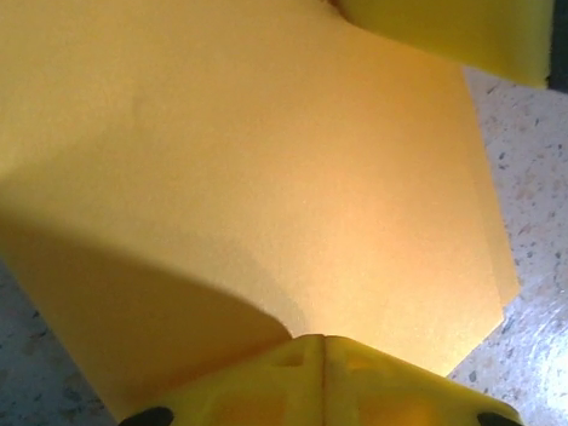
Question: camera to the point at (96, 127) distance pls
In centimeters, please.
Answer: About 7.1cm.

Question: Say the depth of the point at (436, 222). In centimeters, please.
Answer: About 11.0cm.

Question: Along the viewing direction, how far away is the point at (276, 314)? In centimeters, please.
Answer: About 9.3cm.

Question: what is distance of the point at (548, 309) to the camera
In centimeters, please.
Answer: About 14.0cm.

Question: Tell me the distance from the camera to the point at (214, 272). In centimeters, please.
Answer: About 8.5cm.

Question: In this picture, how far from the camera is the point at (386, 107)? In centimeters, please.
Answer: About 9.6cm.

